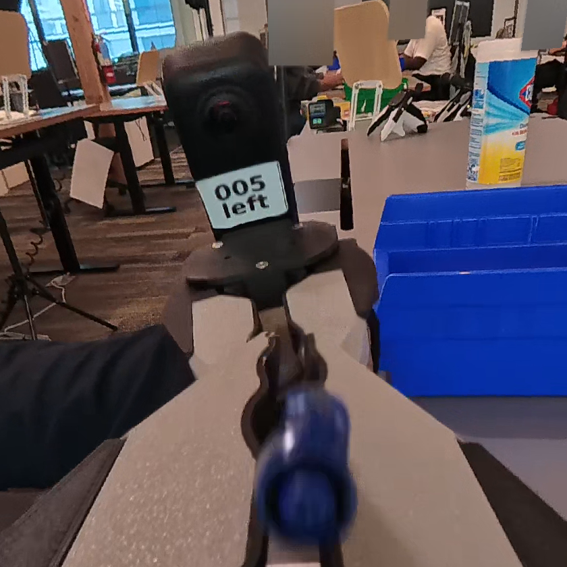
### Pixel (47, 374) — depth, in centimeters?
37.0

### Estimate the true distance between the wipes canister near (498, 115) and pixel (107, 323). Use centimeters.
204.1

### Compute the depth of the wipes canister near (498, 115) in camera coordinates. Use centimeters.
87.0

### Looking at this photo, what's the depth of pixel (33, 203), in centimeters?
511.2

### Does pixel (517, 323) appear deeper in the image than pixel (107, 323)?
Nope

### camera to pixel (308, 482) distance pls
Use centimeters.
7.3

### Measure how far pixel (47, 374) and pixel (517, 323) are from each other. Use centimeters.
31.7

